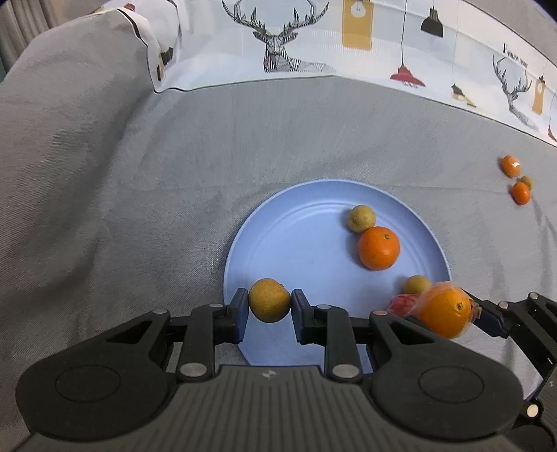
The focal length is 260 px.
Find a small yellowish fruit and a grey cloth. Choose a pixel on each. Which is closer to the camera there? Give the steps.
Small yellowish fruit: at (362, 215), depth ≈ 22.3 cm
Grey cloth: at (128, 188), depth ≈ 25.8 cm
Compare the depths: 22.3 < 25.8
Answer: small yellowish fruit
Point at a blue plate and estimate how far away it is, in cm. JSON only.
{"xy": [296, 240], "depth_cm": 23.0}
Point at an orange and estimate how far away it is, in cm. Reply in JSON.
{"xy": [378, 243], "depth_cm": 20.6}
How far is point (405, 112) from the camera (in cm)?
34.1
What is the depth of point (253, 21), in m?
0.359
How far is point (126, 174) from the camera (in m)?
0.267
